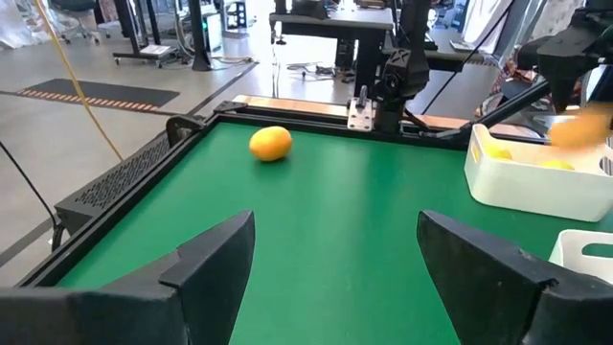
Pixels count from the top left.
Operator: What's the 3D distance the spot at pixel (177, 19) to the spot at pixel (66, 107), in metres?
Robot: Straight line: 1.909 metres.
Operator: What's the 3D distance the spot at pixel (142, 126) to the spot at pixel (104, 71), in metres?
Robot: Straight line: 1.710 metres.
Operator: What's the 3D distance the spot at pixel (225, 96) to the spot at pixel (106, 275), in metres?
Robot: Straight line: 2.988 metres.
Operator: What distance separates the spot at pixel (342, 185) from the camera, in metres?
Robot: Looks like 0.506 metres.
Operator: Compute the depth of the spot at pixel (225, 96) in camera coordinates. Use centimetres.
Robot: The depth is 312.1 centimetres.
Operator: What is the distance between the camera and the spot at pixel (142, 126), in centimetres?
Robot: About 249.9 centimetres from the camera.
